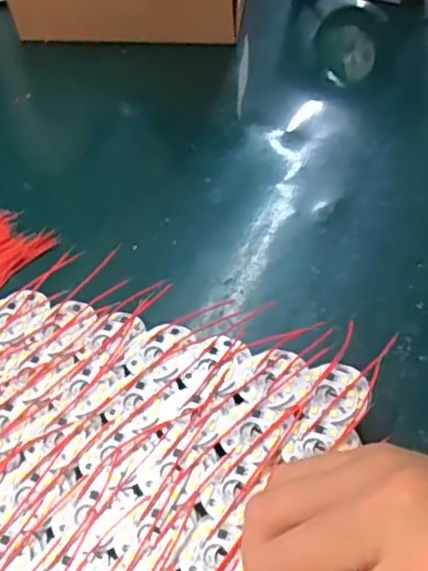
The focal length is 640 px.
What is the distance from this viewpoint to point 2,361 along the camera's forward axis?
0.346 metres

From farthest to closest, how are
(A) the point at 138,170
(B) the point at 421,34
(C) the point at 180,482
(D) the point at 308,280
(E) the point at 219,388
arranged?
(B) the point at 421,34 > (A) the point at 138,170 > (D) the point at 308,280 > (E) the point at 219,388 > (C) the point at 180,482

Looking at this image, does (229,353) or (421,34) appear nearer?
(229,353)

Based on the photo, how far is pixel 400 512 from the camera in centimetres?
20.4

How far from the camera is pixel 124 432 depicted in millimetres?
316

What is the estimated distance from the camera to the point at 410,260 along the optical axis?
42.9 cm

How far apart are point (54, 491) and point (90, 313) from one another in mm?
105

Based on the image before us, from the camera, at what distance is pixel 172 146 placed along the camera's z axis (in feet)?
1.680

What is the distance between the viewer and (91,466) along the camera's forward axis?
1.000 ft

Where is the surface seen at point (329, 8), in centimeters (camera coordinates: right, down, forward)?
(11.3, -27.3, 65.0)

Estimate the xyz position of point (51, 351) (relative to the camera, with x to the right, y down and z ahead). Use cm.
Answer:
(-9.0, 3.6, 34.9)

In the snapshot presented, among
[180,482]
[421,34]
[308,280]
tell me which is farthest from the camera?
[421,34]

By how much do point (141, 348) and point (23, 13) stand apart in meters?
0.389

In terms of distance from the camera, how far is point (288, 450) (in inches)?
12.17

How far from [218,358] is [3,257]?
0.186 meters

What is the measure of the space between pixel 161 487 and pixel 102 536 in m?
0.034

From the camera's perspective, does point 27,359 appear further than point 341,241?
No

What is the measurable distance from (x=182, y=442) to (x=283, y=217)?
0.201 m

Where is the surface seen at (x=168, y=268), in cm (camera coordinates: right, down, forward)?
(-3.1, -1.2, 43.1)

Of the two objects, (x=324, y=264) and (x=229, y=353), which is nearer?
(x=229, y=353)

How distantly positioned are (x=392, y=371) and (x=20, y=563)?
224 mm

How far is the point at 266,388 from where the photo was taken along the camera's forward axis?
331 mm

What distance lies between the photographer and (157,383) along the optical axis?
334 mm
